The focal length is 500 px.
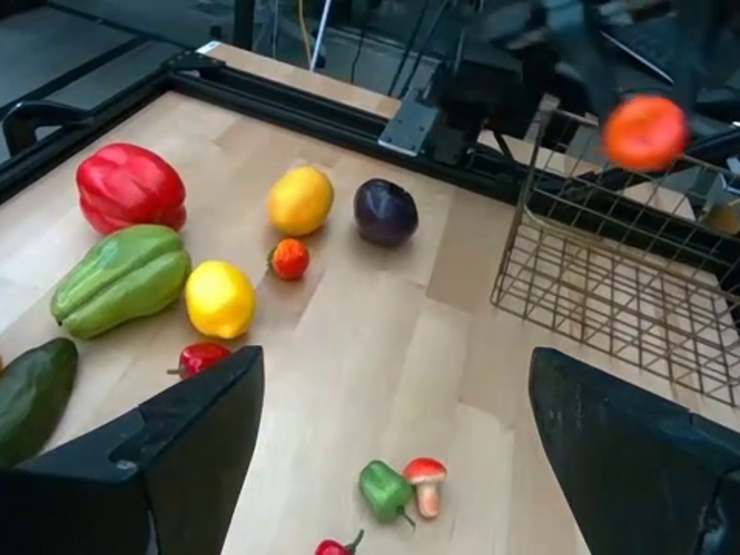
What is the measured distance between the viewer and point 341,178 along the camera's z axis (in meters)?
0.585

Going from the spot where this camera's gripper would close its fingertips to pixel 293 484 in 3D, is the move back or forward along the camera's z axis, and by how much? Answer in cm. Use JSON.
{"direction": "forward", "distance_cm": 21.1}

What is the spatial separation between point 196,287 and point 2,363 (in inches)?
5.49

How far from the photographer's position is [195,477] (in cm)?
7.1

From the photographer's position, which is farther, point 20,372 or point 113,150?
point 113,150

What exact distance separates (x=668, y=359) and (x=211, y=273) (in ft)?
1.398

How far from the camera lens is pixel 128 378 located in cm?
34.7

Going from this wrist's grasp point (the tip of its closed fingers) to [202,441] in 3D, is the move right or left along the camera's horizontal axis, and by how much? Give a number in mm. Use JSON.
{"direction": "left", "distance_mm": 32}

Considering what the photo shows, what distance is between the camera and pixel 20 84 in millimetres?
2287

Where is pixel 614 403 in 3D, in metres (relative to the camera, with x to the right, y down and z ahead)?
(0.039, 0.020, 0.080)

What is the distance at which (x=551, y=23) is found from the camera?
32.6 centimetres

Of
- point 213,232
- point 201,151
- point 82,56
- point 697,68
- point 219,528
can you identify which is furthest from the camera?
point 82,56

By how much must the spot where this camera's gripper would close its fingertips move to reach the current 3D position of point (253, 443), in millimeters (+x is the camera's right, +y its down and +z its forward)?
(-30, 13, -11)

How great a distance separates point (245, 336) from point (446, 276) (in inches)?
8.21

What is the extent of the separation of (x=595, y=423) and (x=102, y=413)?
33.1cm

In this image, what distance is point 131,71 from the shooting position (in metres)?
2.604

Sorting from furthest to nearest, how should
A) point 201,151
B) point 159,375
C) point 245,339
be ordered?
1. point 201,151
2. point 245,339
3. point 159,375

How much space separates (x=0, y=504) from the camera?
0.119 feet

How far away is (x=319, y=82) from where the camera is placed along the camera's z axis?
0.759 m

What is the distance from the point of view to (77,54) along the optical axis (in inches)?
102.51

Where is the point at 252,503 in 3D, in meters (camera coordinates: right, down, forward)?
(-0.074, 0.141, 0.307)

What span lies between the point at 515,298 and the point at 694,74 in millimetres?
252

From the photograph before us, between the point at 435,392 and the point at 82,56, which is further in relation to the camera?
the point at 82,56

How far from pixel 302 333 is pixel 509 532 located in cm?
20.8

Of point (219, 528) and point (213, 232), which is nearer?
point (219, 528)

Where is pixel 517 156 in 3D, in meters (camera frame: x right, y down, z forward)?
(0.205, -0.169, 0.703)

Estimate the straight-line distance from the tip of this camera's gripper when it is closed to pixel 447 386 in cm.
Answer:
30.7
